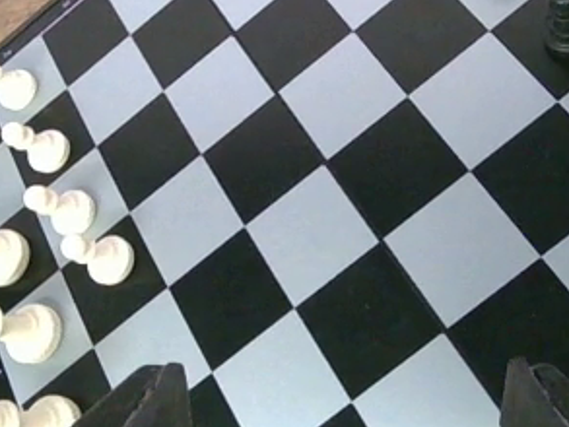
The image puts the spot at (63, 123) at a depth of 0.285 m.
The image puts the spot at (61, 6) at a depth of 0.304 m.
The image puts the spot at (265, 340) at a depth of 0.227 m.
